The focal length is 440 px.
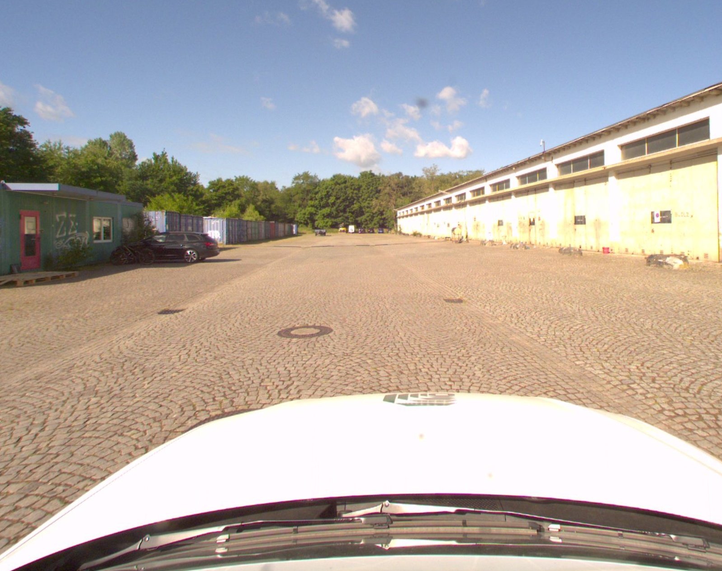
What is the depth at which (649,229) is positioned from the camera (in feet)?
53.1

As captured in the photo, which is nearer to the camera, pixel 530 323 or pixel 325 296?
pixel 530 323

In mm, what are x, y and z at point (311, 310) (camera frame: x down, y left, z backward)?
(420, 843, -8400)

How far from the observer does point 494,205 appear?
34620 millimetres

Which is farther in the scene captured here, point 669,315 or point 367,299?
point 367,299

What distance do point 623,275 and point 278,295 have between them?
9030mm

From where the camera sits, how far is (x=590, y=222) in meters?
20.7

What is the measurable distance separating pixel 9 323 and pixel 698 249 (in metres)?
18.5

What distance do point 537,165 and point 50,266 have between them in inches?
969

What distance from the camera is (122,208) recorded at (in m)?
23.6

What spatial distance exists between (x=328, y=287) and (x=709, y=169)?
13.0 meters

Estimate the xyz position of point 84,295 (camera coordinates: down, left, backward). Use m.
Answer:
(0.16, 6.57, -11.69)

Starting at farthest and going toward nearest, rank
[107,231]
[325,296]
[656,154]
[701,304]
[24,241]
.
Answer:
[107,231]
[24,241]
[656,154]
[325,296]
[701,304]

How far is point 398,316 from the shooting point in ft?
24.9

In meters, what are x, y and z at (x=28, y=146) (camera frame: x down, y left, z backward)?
(-13.47, 31.51, -45.09)

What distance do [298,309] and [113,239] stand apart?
18108 millimetres

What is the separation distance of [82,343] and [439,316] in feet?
17.6

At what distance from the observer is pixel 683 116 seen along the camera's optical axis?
44.7 feet

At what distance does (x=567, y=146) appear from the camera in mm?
21438

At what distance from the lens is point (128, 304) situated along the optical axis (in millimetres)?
10454

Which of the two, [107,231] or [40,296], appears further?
[107,231]

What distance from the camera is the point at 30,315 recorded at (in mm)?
9237

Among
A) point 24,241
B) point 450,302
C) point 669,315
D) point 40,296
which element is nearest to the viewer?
point 669,315
